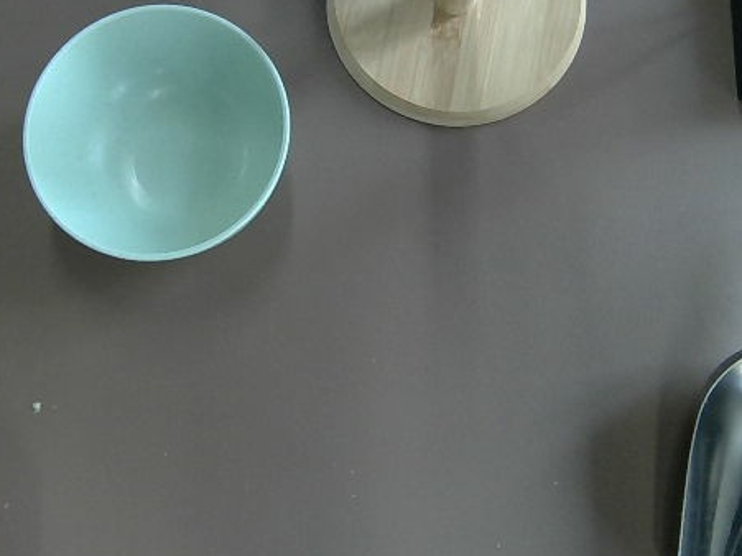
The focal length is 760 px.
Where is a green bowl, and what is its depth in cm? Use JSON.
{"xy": [157, 125], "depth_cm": 42.9}
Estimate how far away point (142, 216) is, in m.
0.414
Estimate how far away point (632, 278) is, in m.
0.417
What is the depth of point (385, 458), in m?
0.402
